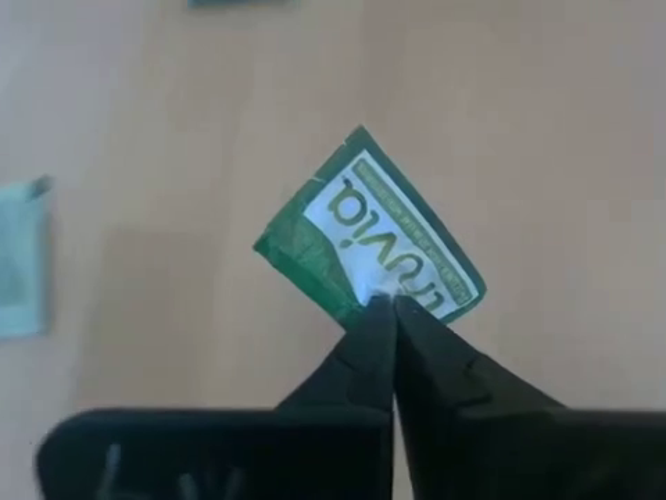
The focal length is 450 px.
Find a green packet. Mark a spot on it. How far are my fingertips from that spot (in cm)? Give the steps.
Where the fingertips would meet: pixel (385, 325), depth ≈ 10.9 cm
Green packet: pixel (357, 240), depth ≈ 11.1 cm
Forward = object depth - fingertip depth = 11.1 - 10.9 = 0.2 cm
Right of the fingertips ≈ -0.7 cm
Down from the fingertips ≈ -2.0 cm
Straight-line distance = √(forward² + right² + down²) = √(0.2² + (-0.7)² + (-2.0)²) = 2.1 cm
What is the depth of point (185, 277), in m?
0.169
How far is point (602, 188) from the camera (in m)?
0.171
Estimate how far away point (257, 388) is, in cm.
16.0
